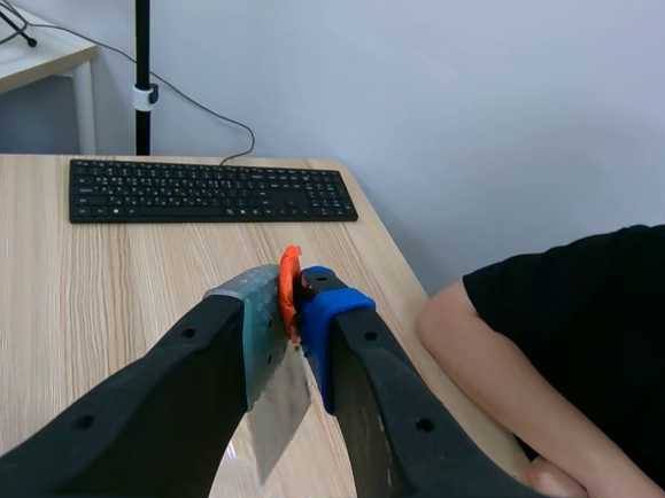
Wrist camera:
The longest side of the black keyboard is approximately 0.41m.
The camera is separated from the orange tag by 0.13m.
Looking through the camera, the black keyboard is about 0.60m away.
